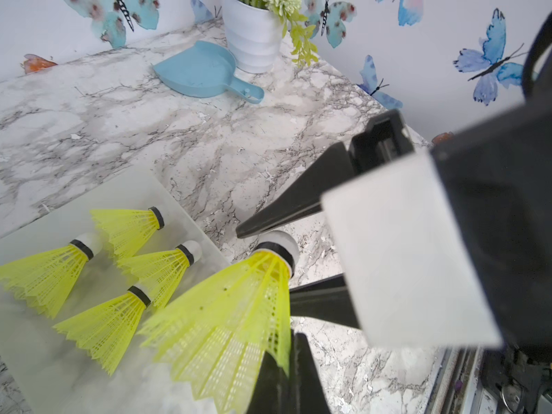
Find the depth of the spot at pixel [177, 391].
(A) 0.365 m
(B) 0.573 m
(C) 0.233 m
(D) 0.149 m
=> (C) 0.233 m
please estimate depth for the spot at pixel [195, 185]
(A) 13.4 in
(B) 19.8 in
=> (A) 13.4 in
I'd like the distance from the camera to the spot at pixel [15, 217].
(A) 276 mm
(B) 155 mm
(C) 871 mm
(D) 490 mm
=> (A) 276 mm
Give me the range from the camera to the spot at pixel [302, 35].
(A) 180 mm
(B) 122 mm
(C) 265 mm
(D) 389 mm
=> (D) 389 mm
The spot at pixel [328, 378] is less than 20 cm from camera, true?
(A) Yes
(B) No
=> (B) No
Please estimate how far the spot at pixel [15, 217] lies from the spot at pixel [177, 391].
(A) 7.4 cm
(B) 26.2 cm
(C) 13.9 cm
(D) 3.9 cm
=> (B) 26.2 cm
